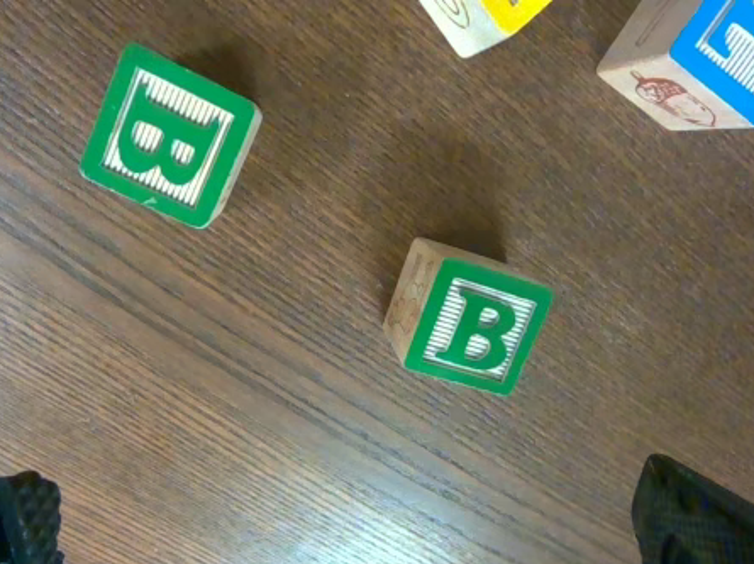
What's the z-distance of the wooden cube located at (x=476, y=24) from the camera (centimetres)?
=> 12.7 centimetres
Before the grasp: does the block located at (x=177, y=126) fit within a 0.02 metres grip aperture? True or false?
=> false
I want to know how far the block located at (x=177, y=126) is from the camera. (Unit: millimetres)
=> 120 millimetres
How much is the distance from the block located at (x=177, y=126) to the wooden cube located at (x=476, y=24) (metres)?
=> 0.073 metres
